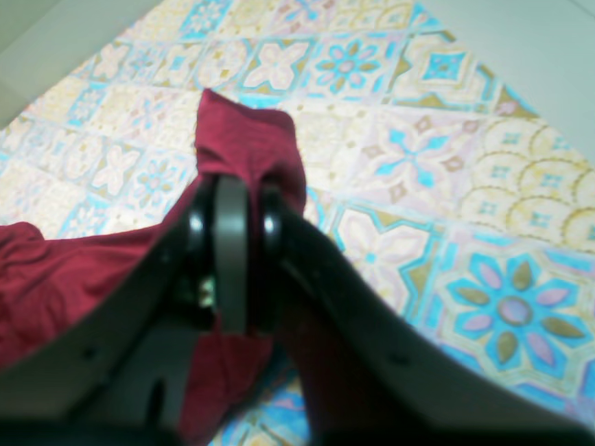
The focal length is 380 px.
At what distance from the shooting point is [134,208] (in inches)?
16.50

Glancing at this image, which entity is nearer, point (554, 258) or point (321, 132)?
point (554, 258)

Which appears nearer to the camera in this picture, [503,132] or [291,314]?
[291,314]

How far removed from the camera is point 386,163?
323 millimetres

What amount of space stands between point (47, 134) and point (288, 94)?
46.7cm

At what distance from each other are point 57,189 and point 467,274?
20.73 inches

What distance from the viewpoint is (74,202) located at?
1.550ft

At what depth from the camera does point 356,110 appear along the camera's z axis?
1.178 ft

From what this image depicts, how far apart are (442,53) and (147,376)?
37.1 cm

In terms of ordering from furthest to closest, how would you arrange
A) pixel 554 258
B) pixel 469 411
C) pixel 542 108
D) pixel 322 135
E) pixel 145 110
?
pixel 145 110 → pixel 322 135 → pixel 542 108 → pixel 554 258 → pixel 469 411

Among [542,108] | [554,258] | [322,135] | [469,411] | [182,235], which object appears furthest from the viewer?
[322,135]

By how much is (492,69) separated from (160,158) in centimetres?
34.5

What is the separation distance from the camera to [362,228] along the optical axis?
30.4cm

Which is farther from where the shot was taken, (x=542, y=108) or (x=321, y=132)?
(x=321, y=132)

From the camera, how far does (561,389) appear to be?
22.2 centimetres

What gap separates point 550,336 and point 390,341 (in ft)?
0.710

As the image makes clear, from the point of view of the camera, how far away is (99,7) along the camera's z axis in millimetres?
618

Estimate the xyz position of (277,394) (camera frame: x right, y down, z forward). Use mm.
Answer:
(-15, 122, 268)

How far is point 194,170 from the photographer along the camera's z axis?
40.7 centimetres

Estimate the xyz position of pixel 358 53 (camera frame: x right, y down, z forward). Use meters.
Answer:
(0.060, -0.172, 0.391)

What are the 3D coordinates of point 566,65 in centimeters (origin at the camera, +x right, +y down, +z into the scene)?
(19.5, -11.6, 30.5)

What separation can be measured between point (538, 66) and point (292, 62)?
0.748ft

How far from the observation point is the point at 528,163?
0.927ft
